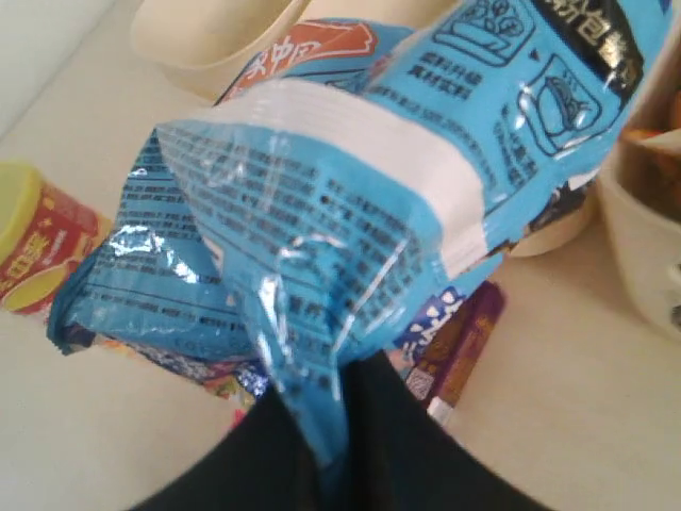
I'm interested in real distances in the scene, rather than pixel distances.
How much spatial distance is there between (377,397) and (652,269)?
0.176 meters

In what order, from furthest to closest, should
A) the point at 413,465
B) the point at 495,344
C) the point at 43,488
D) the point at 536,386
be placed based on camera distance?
the point at 43,488 > the point at 495,344 > the point at 536,386 > the point at 413,465

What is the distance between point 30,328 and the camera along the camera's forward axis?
573mm

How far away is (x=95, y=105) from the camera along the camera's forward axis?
0.747 meters

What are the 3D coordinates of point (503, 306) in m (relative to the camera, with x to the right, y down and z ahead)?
(0.103, 0.045, 0.328)

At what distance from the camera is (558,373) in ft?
0.983

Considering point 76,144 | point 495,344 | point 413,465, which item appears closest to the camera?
point 413,465

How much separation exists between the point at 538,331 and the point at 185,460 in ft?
0.883

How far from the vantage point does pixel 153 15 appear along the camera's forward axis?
49.9 cm

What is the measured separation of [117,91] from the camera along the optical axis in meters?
0.736

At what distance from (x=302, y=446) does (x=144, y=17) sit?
50.9 cm

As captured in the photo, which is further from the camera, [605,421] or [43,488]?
[43,488]

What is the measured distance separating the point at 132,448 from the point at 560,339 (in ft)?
1.098

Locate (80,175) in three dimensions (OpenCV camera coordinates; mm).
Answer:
(-329, -74, 673)

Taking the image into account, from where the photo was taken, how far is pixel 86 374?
49.3 cm

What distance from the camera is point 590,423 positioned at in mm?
281

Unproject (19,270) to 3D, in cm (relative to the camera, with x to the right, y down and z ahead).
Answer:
(-23.5, 2.8, 39.1)

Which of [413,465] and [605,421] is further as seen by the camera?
[605,421]

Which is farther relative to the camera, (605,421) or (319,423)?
(605,421)

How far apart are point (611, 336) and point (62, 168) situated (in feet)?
2.227

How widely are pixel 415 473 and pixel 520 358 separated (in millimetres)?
268

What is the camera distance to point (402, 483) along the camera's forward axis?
0.065 meters

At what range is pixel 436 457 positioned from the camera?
2.84 inches
